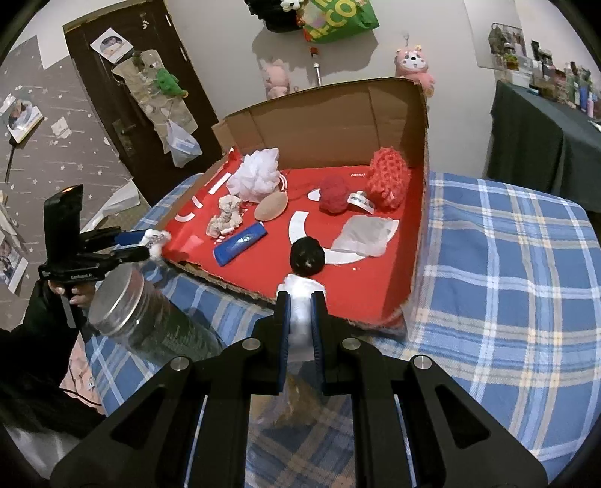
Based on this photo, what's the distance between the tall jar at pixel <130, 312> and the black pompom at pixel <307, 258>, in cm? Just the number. 15.7
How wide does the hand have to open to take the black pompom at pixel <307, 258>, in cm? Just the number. 3.4
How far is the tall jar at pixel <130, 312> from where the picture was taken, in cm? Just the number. 11.3
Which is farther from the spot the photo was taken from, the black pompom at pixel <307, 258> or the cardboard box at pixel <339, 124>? cardboard box
